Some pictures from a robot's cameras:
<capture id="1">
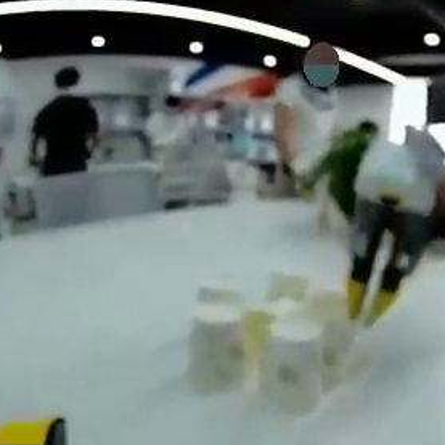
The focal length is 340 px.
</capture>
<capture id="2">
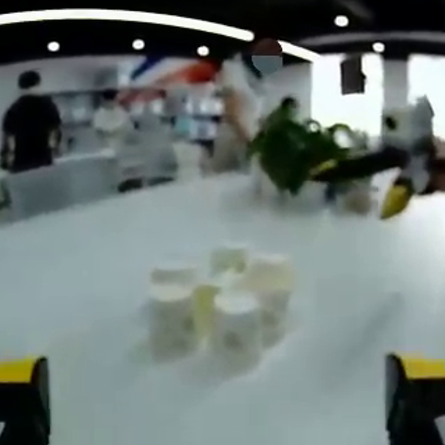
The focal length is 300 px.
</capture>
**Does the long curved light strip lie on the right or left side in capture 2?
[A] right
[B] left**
B

